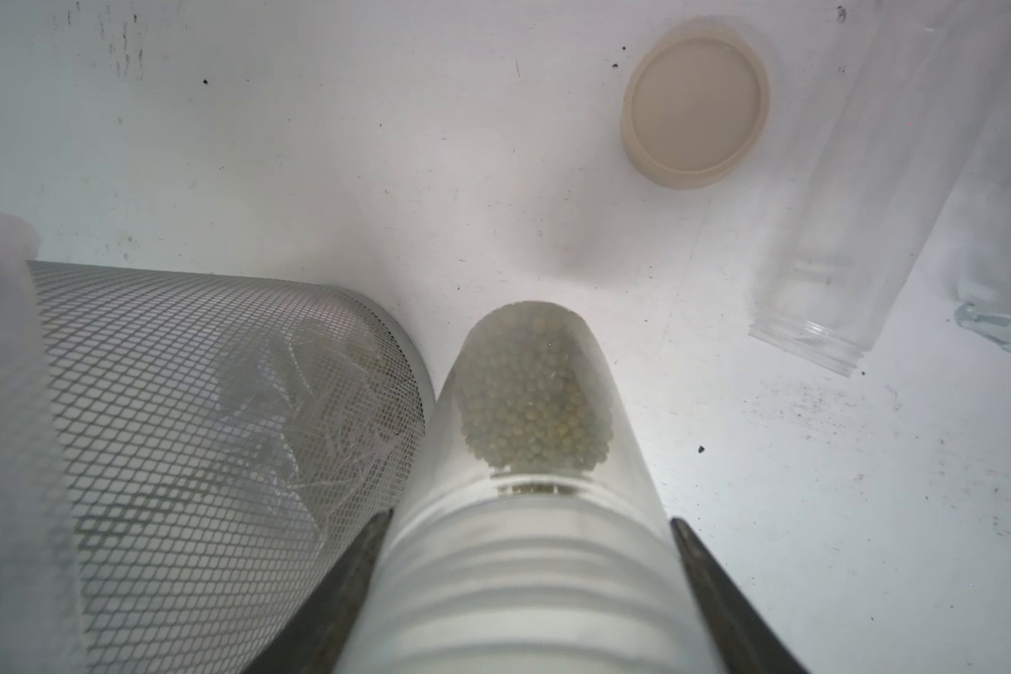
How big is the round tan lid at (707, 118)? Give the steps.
True span: about 8.0 cm
Opposite edges: (638, 66), (749, 150)
Span in pixels = sqrt((749 - 638)^2 + (150 - 66)^2) = 139 px
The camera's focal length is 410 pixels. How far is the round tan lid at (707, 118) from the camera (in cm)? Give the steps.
Depth = focal length * true span / span in pixels = 410 * 8.0 / 139 = 23.6 cm
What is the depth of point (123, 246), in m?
0.351
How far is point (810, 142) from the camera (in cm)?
23.4
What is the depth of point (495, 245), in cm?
27.9
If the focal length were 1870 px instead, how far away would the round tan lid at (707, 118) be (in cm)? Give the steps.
Depth = focal length * true span / span in pixels = 1870 * 8.0 / 139 = 107.6 cm
